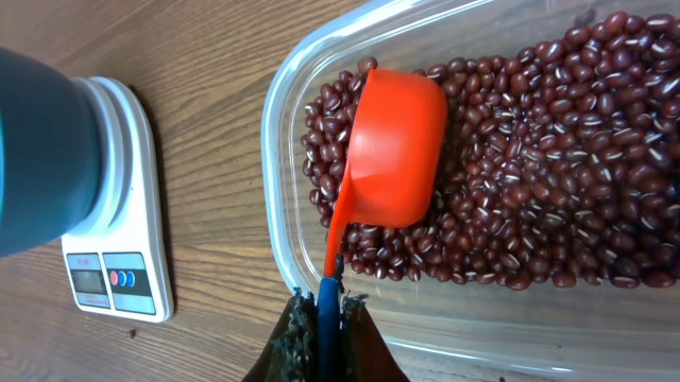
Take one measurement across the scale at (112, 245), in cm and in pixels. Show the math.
True size ≈ 21.3 cm
Edges: (93, 77), (122, 316)
Apparent size = √((122 − 93)² + (316 − 77)²) = 241 px
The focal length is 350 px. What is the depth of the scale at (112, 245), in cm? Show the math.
Distance = focal length × true size ÷ apparent size = 350 × 21.3 ÷ 241 = 30.9 cm
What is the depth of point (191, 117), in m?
0.277
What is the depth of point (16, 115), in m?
0.212
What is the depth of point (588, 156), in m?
0.124
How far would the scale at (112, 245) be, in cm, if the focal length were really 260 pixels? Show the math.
Distance = focal length × true size ÷ apparent size = 260 × 21.3 ÷ 241 = 23.0 cm
